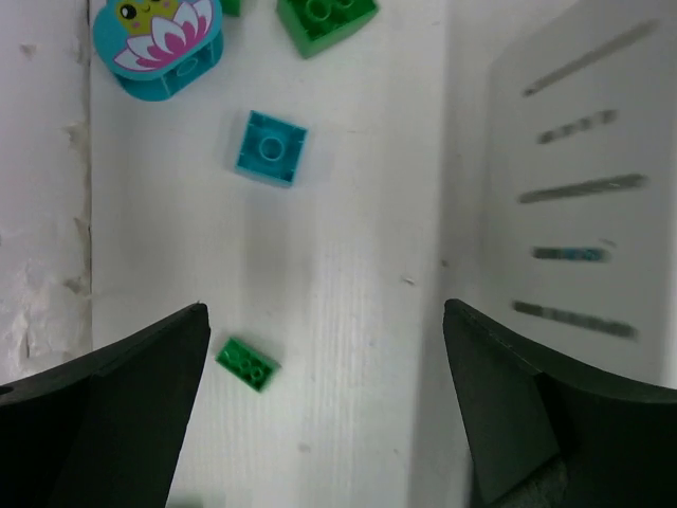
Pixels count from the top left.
Operator: So which is further, the point at <70, 55> or the point at <564, 473>?
Robot: point at <70, 55>
Operator: The point at <458, 204> is how far from the camera, in m?
Robot: 0.272
Operator: what is distance of the point at <32, 148> to the camera
(in m)
Robot: 0.211
Operator: What distance is the point at <200, 56> from the camera at, in m?
Robot: 0.220
Operator: What's the range from the camera to the point at <246, 296>, in m?
Robot: 0.240
Operator: camera to the point at <471, 487> distance pls
(in m)
Robot: 0.270
Operator: Say how far the point at <200, 56> is from the point at <32, 148>. (in m)
Robot: 0.098
